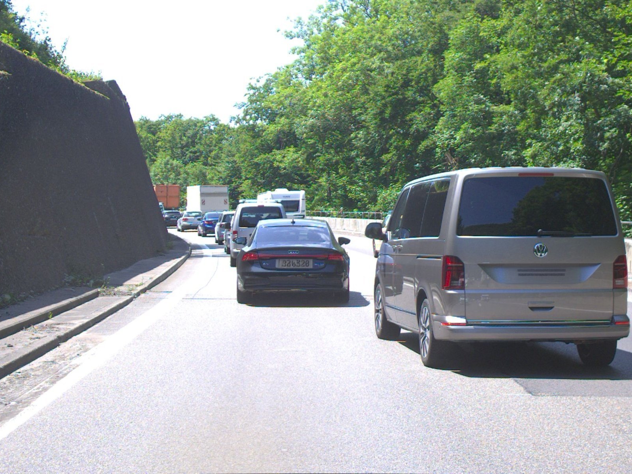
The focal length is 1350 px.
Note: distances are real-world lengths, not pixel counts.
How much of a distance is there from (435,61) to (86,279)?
179ft

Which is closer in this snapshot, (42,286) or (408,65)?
(42,286)

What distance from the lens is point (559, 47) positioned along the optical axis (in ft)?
166

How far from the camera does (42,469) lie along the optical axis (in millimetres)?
7958

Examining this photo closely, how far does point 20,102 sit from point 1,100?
1.63 metres

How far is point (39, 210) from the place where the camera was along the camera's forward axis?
2221 cm

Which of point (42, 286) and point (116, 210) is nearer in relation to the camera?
point (42, 286)

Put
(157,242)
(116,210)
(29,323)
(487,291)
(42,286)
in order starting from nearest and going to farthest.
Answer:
1. (487,291)
2. (29,323)
3. (42,286)
4. (116,210)
5. (157,242)

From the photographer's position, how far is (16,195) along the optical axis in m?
20.8

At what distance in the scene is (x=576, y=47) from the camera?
53057 millimetres

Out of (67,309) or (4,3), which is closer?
(67,309)

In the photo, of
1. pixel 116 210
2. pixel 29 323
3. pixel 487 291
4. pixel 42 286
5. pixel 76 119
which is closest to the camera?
pixel 487 291

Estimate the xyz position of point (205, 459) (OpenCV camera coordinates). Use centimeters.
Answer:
(-67, 135, 825)

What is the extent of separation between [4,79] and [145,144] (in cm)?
2611

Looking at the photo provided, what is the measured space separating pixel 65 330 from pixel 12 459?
7915 mm

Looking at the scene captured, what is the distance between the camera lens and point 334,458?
830cm

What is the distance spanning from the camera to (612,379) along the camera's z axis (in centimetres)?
1223

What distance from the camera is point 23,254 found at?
1992cm

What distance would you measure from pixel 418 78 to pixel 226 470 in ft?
232

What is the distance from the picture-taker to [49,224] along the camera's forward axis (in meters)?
22.6

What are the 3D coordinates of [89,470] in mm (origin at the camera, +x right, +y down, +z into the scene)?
(-1343, 1370, 8004)

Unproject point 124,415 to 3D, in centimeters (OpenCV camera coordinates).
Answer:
(-143, 132, 1010)

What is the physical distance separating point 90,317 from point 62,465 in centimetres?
1048
